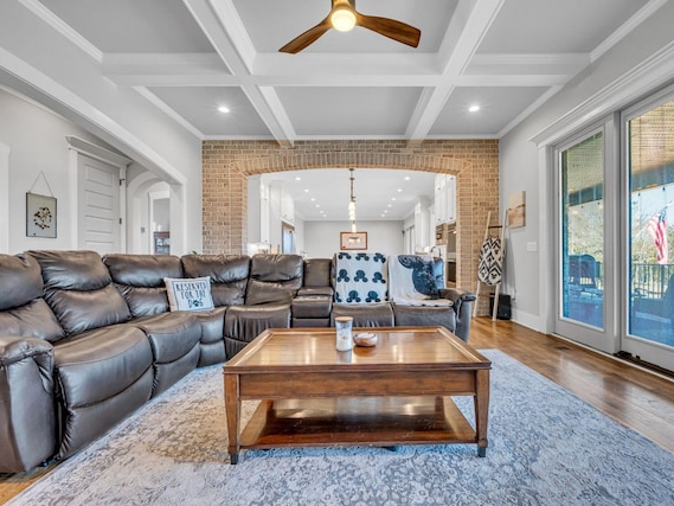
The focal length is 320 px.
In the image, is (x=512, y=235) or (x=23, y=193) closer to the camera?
(x=23, y=193)

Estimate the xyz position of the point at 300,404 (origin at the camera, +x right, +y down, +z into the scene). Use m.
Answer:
(-0.19, 0.81, 1.73)

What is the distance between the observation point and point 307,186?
27.0 ft

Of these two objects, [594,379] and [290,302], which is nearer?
[594,379]

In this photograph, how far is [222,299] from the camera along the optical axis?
3224 millimetres

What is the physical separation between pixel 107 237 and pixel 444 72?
16.8 ft

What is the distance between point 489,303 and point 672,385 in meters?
2.62

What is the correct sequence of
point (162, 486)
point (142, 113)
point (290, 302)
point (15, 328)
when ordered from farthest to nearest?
1. point (142, 113)
2. point (290, 302)
3. point (15, 328)
4. point (162, 486)

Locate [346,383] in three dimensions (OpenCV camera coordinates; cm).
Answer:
(5, 58, 142)

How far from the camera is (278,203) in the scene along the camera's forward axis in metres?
7.65

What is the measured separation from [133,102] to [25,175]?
1408mm

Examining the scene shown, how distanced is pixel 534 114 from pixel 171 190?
4.90 metres

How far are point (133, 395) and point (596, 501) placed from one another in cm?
223

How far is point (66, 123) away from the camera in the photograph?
4.13 m

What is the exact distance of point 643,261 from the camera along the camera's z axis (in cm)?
262

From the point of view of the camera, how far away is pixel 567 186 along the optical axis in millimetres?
3525

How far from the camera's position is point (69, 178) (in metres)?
4.18

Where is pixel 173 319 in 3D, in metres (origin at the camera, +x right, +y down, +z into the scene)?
(-1.19, 0.49, 2.40)

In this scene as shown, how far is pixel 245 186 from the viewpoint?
17.3 ft

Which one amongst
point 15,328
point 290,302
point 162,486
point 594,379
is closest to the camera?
point 162,486

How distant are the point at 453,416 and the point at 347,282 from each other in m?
1.87

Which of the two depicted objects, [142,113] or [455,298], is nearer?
[455,298]

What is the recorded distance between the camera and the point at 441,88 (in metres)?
3.31
